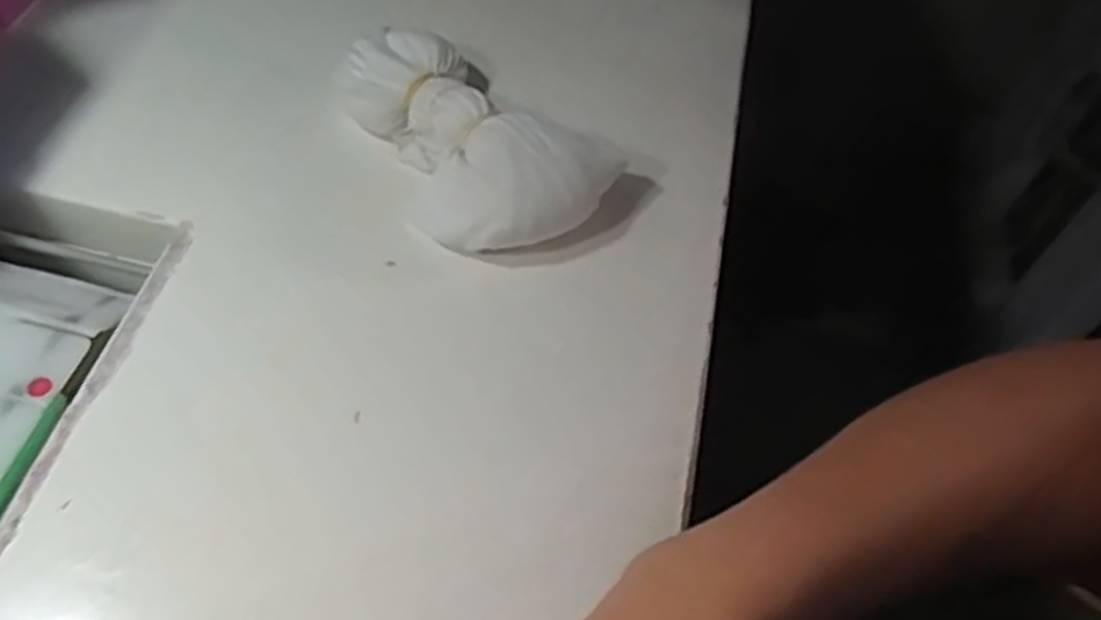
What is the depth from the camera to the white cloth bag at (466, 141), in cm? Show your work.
Opposite edges: (348, 52), (595, 211)
Physical size across the view ~ 14.9 cm
Apparent size = sqrt((595 - 348)**2 + (211 - 52)**2) = 294 px
Focal length ~ 890 px
Depth = focal length * physical size / apparent size = 890 * 14.9 / 294 = 45.1 cm
